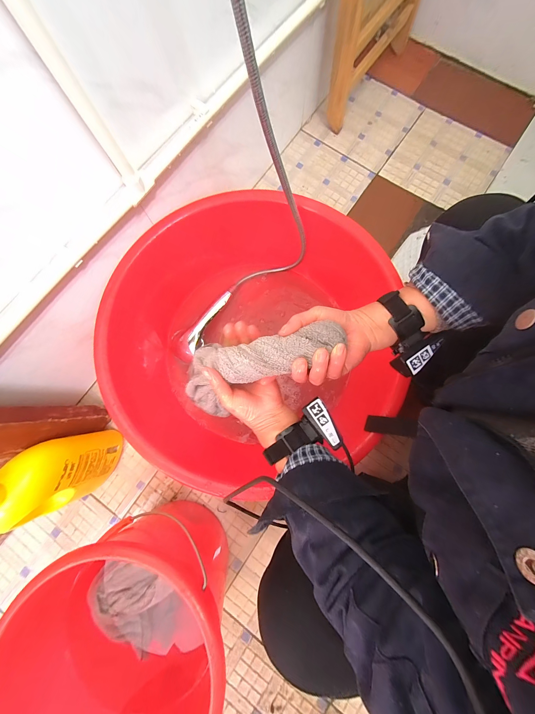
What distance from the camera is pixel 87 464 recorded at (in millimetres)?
492

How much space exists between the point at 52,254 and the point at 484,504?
57.5cm

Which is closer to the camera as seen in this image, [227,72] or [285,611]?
[285,611]

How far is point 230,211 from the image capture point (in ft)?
1.740

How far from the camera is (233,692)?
50.9cm

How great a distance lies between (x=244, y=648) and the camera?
0.524 metres

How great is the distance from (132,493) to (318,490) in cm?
54.6

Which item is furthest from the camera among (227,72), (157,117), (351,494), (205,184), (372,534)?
(205,184)

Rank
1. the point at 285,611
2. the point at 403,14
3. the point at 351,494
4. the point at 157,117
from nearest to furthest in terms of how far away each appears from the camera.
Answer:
the point at 351,494
the point at 285,611
the point at 157,117
the point at 403,14

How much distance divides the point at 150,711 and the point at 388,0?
162.8 centimetres

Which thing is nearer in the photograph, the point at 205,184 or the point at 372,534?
the point at 372,534

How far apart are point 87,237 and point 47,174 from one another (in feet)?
0.281

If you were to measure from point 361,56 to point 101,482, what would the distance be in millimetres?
1444

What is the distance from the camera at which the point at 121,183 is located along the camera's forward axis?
385 mm

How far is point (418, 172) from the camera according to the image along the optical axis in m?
0.752

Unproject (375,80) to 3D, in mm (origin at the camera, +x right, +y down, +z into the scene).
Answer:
(352, -899, 786)

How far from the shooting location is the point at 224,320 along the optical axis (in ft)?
2.102

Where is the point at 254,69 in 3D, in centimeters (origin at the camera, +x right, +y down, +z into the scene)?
(-1.5, -33.8, 28.4)

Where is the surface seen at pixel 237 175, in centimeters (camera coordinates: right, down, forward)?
(-7.9, -48.5, 64.5)

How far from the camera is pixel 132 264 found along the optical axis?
1.634 ft

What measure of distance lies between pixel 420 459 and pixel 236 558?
531 millimetres

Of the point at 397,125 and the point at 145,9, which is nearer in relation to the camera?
the point at 145,9

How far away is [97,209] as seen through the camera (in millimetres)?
389
